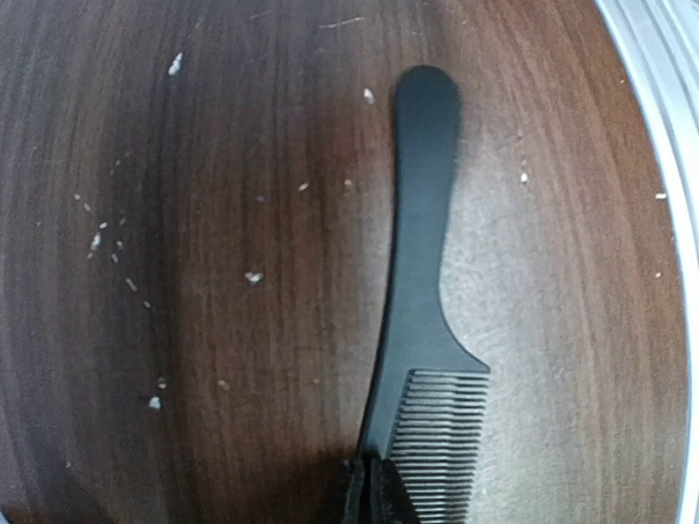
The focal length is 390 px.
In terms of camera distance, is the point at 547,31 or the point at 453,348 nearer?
the point at 453,348

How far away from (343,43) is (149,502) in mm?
153

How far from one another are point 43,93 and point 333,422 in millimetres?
150

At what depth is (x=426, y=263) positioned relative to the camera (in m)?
0.105

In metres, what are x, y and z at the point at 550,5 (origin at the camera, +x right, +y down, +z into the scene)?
(0.087, -0.114, 0.131)

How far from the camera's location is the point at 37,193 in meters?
0.098

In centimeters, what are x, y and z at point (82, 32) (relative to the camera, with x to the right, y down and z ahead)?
(-10.3, -8.9, 10.9)

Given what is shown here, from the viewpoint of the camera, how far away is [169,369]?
9.4 centimetres

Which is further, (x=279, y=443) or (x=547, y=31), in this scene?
(x=547, y=31)

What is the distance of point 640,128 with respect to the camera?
0.124 meters

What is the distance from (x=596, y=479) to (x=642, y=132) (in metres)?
0.136

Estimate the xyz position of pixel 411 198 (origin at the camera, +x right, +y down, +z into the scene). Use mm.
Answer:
(17, -18, 108)

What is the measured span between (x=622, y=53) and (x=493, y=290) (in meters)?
0.136

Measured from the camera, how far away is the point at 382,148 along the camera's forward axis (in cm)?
11.0

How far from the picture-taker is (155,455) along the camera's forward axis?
89 mm

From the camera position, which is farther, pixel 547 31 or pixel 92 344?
pixel 547 31

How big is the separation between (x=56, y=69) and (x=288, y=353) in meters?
0.134

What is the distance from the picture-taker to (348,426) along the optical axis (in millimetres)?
96

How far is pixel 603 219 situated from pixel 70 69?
197 millimetres

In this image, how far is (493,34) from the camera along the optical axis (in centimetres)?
12.3

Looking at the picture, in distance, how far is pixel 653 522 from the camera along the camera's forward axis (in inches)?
3.83
